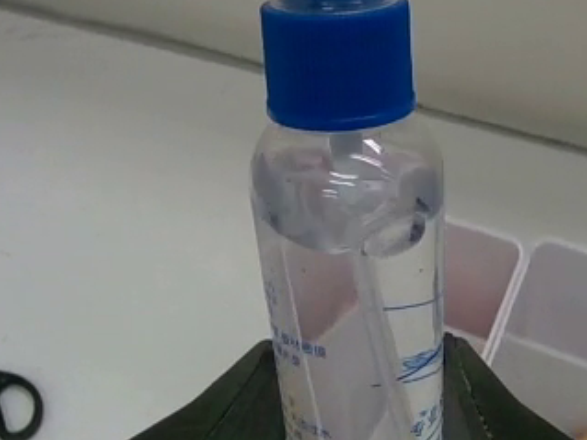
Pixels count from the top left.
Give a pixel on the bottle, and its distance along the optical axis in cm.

(348, 247), 10.6 cm

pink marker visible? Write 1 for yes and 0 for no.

0

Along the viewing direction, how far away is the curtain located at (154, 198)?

Not in this picture

